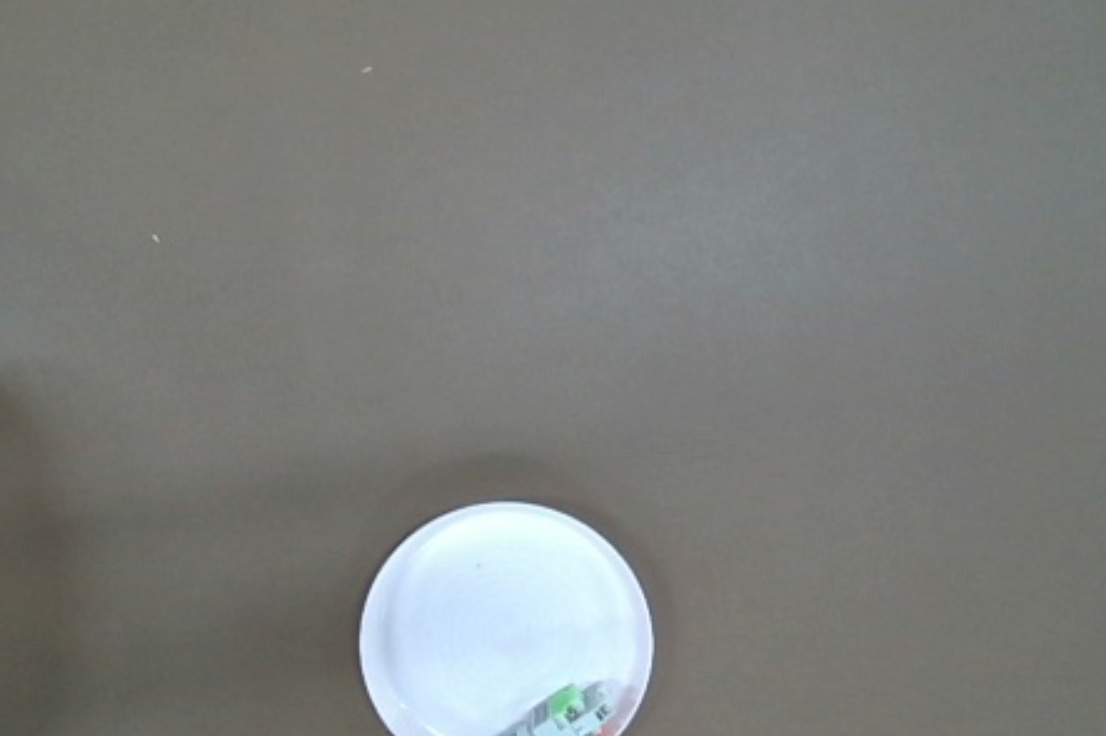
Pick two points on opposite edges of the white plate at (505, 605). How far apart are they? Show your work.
Actual size ≈ 18.5 cm
Opposite edges: (360, 643), (652, 643)
Size in pixels = 652 − 360 = 292 px
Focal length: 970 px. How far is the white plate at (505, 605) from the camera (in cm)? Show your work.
Distance from the camera = focal length × actual size ÷ size in pixels = 970 × 18.5 ÷ 292 = 61.5 cm
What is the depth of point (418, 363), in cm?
60.7
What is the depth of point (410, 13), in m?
0.586
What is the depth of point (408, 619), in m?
0.618
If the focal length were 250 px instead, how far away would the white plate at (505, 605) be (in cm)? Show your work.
Distance from the camera = focal length × actual size ÷ size in pixels = 250 × 18.5 ÷ 292 = 15.8 cm
